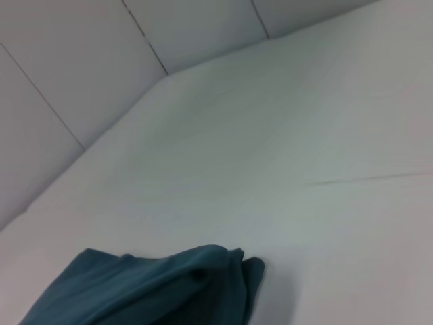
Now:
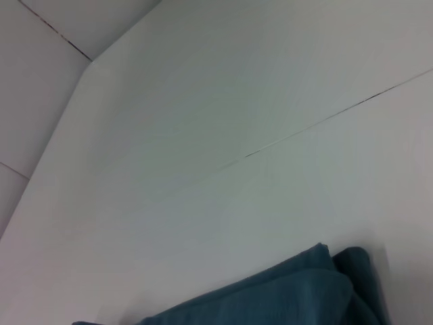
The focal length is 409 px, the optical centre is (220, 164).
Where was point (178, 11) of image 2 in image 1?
[244, 64]
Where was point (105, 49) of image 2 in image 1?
[180, 69]
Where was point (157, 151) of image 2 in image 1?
[182, 163]
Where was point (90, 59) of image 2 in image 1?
[167, 73]
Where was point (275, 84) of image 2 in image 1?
[274, 147]
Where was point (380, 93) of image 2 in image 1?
[326, 178]
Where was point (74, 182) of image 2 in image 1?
[117, 164]
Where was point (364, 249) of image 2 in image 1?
[263, 261]
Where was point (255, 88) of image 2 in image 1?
[262, 145]
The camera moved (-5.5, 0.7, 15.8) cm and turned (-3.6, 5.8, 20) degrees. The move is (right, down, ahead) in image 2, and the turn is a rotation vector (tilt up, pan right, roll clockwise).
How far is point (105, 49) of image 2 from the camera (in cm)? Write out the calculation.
In image 1: (180, 69)
Lens distortion: small
Without the rotation = (180, 69) rotated by (3.6, -5.8, -20) degrees = (102, 67)
Disparity in y = 67 - 49 = 18 px
Pixels from centre = 67 - 164 = -97 px
Depth = (focal length · move down - pixels from centre · move ahead) / disparity = (409 · 0.7 - (-97) · 15.8) / 18 = (286.3 - (-1532.6)) / 18 = 1818.9 / 18 = 101.1 cm
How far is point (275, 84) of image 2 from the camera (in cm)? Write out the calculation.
In image 1: (274, 147)
Lens distortion: small
Without the rotation = (274, 147) rotated by (3.6, -5.8, -20) degrees = (220, 112)
Disparity in x = 220 - 275 = -55 px
Pixels from centre = 220 - 220 = 0 px
Depth = (focal length · move right - pixels from centre · move ahead) / disparity = (409 · (-5.5) - 0 · 15.8) / (-55) = (-2249.5 - 0) / (-55) = -2249.5 / (-55) = 40.9 cm
